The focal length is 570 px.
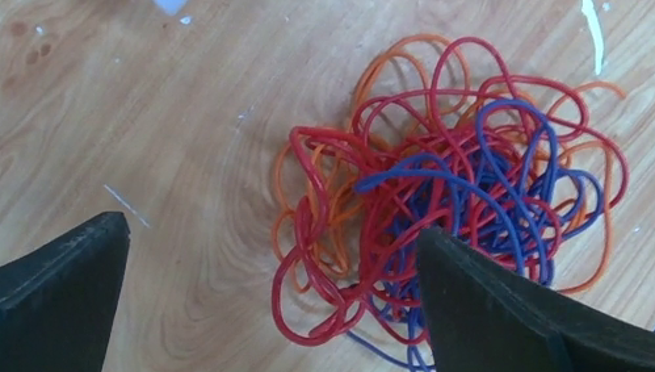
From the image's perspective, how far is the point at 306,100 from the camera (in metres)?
0.213

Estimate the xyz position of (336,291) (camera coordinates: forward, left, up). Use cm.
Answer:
(21.9, -0.3, -4.0)

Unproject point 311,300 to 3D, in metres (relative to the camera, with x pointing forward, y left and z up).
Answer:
(0.226, 0.007, -0.045)

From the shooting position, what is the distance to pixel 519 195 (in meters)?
0.219

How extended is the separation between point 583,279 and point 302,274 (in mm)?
121

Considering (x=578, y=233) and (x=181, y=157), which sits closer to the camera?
(x=181, y=157)

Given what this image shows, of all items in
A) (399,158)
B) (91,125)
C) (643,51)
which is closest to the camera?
(91,125)

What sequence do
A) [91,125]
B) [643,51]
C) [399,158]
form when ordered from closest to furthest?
1. [91,125]
2. [399,158]
3. [643,51]

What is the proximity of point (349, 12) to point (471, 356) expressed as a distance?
14.3 centimetres

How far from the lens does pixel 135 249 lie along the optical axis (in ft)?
0.680

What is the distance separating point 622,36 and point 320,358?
178mm

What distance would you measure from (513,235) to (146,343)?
0.143m

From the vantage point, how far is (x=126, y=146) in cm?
20.1

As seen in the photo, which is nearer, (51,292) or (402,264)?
(51,292)

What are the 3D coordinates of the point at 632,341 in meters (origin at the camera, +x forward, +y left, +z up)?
(0.080, -0.040, -0.021)

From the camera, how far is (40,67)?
19.0cm

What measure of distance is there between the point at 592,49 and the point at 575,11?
1.7 cm

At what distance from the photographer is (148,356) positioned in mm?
215

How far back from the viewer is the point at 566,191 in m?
0.242

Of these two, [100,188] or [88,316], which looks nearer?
[88,316]

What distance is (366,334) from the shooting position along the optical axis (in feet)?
0.767

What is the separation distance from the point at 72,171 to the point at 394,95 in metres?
0.124

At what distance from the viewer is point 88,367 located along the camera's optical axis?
11.7cm
